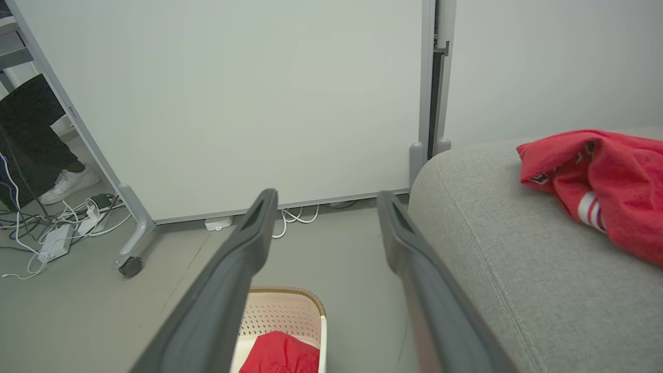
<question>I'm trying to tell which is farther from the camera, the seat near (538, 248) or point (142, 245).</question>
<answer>point (142, 245)</answer>
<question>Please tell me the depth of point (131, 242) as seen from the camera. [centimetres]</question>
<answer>81.9</answer>
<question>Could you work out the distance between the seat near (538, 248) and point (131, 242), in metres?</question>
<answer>1.047</answer>
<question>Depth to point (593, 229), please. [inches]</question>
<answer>9.8</answer>
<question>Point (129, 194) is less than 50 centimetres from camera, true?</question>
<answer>no</answer>
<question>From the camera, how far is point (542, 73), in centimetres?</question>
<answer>63.6</answer>
